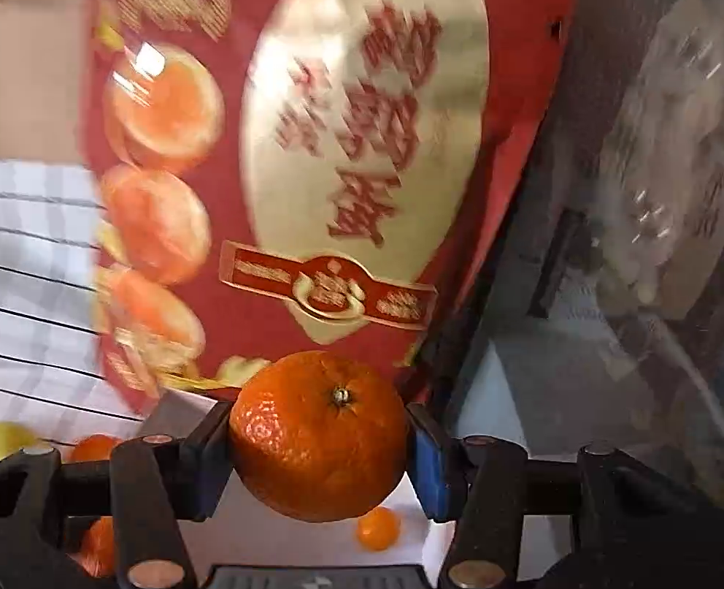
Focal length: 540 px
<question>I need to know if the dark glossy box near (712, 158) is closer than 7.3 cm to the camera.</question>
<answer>no</answer>
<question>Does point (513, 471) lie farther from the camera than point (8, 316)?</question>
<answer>no</answer>
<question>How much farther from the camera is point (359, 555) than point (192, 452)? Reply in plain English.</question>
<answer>The gap is 22.9 cm.</answer>
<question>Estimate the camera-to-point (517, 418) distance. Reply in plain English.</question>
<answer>Point (517, 418) sits about 28.9 cm away.</answer>
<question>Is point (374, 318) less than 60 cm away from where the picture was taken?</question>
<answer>yes</answer>
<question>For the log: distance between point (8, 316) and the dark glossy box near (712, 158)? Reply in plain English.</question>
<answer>Somewhere around 47.4 cm.</answer>
